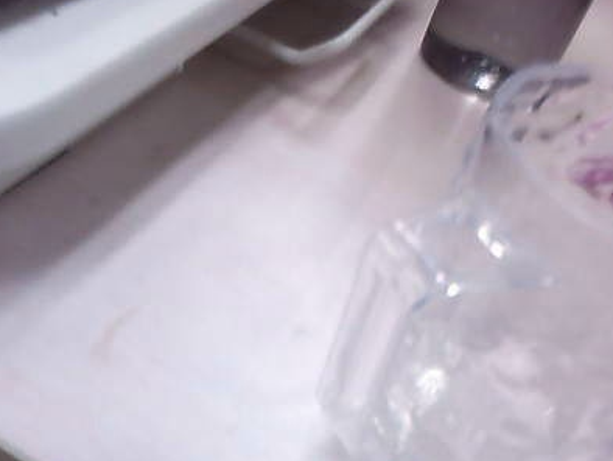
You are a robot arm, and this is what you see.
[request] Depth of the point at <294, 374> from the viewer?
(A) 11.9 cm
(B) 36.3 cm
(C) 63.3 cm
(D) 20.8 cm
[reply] D
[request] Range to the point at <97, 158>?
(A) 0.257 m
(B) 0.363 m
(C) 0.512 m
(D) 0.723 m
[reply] A
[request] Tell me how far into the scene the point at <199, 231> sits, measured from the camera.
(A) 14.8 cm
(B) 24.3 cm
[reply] B
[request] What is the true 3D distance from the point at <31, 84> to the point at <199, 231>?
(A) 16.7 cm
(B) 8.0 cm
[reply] B
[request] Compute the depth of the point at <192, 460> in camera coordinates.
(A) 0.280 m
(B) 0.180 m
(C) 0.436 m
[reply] B
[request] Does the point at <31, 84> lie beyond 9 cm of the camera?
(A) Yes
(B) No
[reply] A
